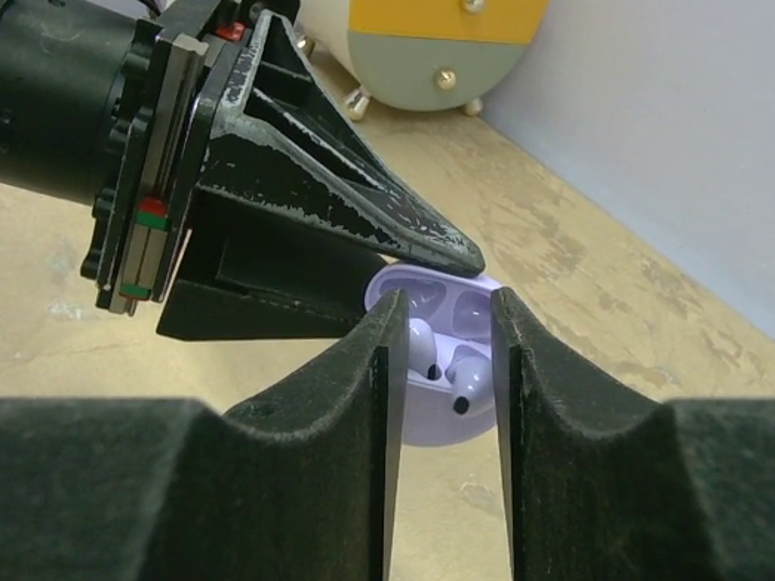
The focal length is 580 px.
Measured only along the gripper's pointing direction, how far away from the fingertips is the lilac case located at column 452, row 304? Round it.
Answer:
1 cm.
